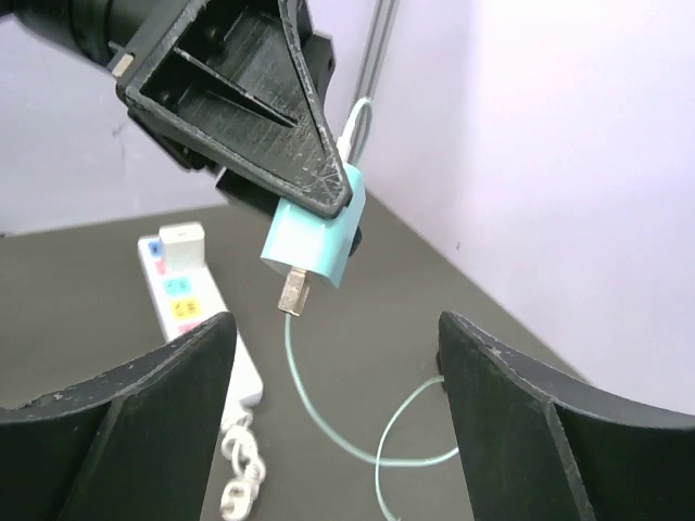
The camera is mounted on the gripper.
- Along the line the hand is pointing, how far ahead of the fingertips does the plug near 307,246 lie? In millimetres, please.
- 19 mm
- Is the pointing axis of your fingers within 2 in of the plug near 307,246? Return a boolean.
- true
